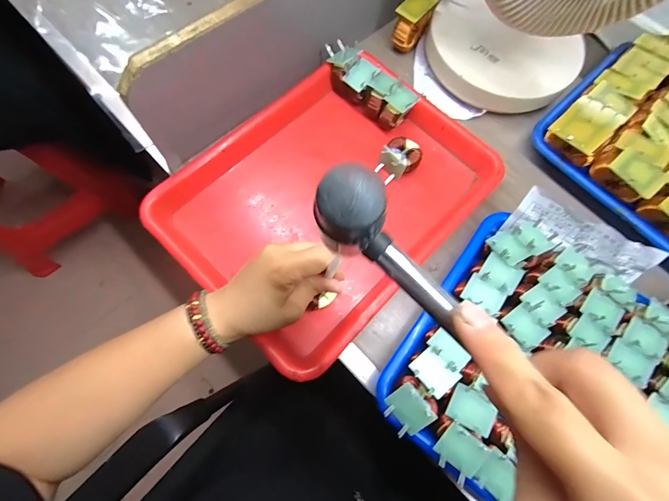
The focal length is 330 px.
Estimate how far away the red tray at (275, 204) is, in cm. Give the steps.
Opposite edges: (263, 353), (480, 138)
Actual size ≈ 34.0 cm
Size in pixels = sqrt((480 - 263)^2 + (353 - 138)^2) = 305 px
Depth = focal length * actual size / size in pixels = 330 * 34.0 / 305 = 36.8 cm
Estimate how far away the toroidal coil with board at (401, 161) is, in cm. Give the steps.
Opposite edges: (375, 172), (414, 141)
Actual size ≈ 5.8 cm
Size in pixels = sqrt((414 - 375)^2 + (172 - 141)^2) = 50 px
Depth = focal length * actual size / size in pixels = 330 * 5.8 / 50 = 38.3 cm
